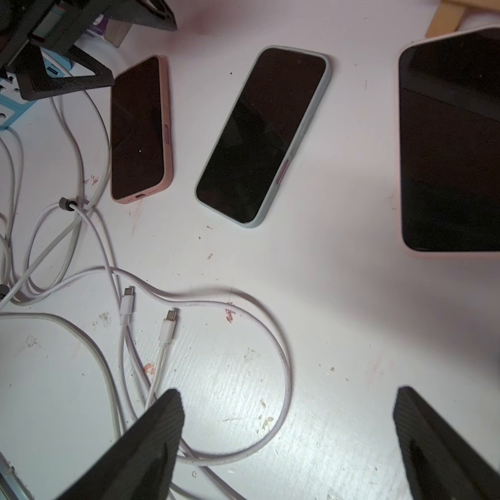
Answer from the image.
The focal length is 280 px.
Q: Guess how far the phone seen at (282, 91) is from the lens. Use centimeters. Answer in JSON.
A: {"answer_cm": 24.7}
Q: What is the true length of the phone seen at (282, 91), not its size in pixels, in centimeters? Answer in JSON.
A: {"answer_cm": 15.2}
